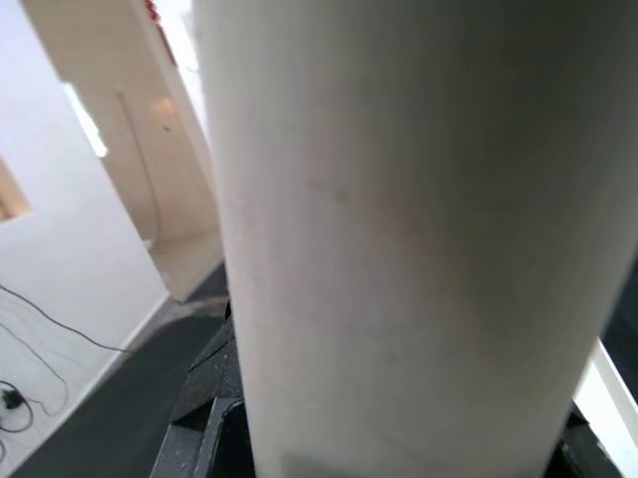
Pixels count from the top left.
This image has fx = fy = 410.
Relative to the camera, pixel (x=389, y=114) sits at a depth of 1.7 inches.
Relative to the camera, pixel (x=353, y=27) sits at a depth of 1.6 inches.
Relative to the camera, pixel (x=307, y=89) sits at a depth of 1.7 inches.
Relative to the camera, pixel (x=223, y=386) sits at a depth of 2.6 inches.
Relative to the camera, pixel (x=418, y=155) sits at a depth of 1.7 inches.
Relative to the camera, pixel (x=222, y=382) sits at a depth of 2.6 inches.
